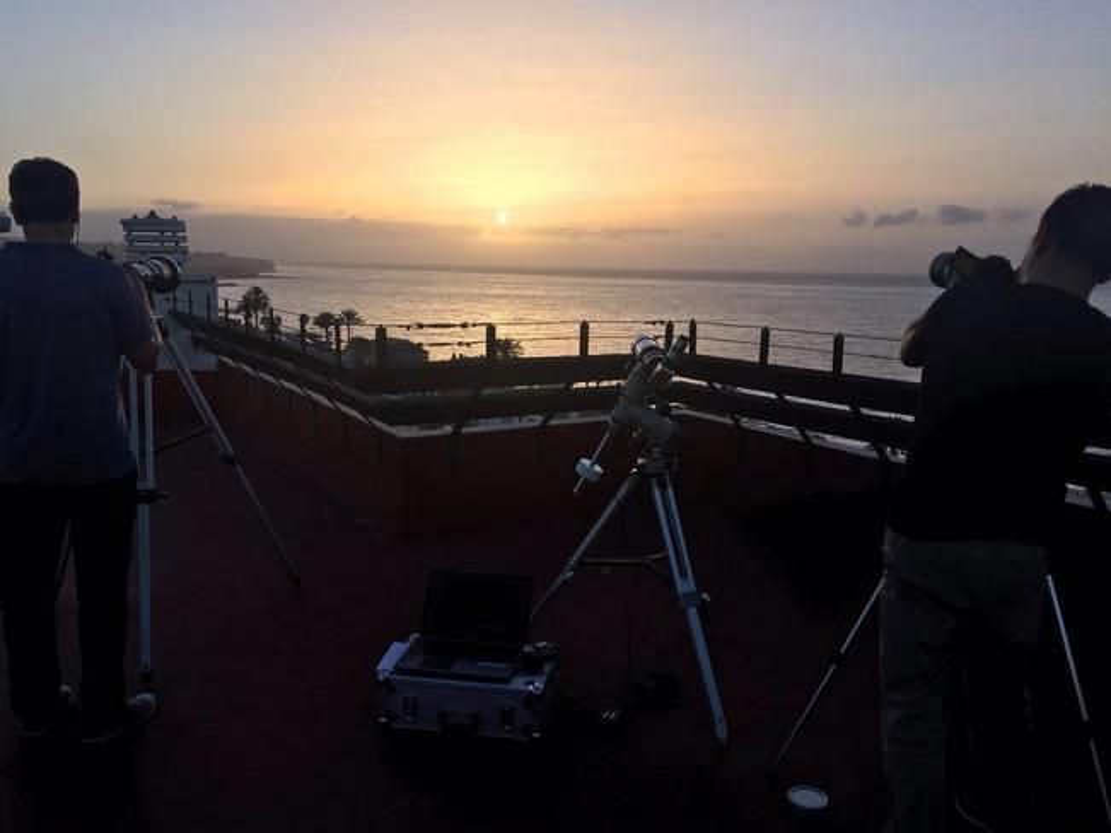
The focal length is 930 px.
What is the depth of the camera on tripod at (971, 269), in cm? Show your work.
Edges: (927, 272), (1010, 262)
Actual size ≈ 21.4 cm
Size in the image = √((1010 - 927)² + (272 - 262)²) = 84 px
Depth = focal length · actual size / size in the image = 930 · 21.4 / 84 = 236.9 cm
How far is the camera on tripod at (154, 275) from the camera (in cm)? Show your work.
Edges: (126, 265), (180, 265)
Actual size ≈ 21.8 cm
Size in the image = 180 - 126 = 54 px
Depth = focal length · actual size / size in the image = 930 · 21.8 / 54 = 375.4 cm
